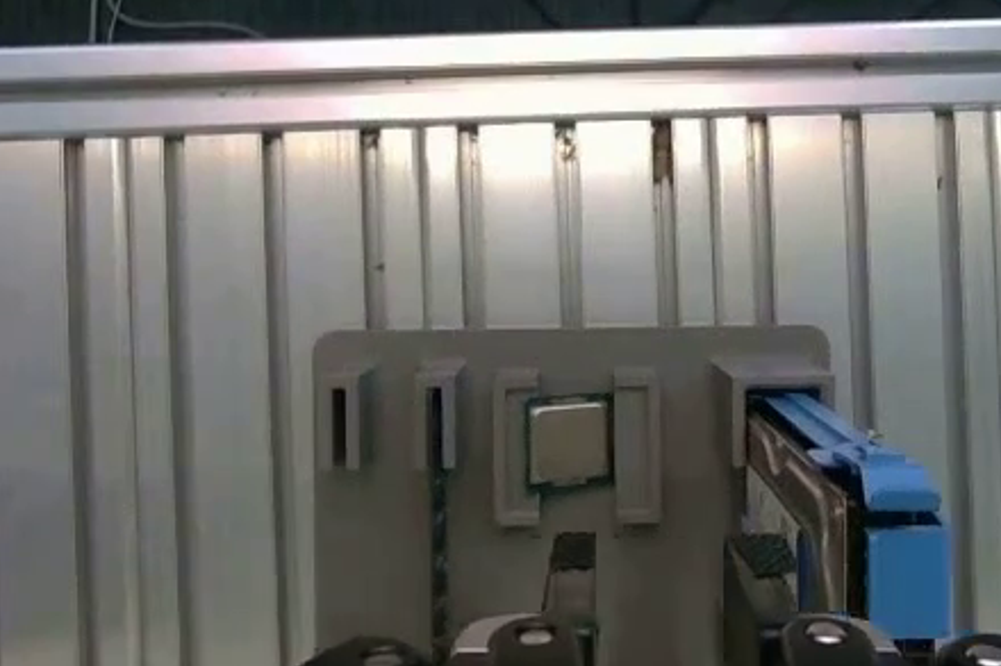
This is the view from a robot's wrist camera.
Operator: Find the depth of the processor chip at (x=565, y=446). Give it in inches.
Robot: 13.9 inches
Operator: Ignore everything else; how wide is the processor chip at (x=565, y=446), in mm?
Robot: 31 millimeters
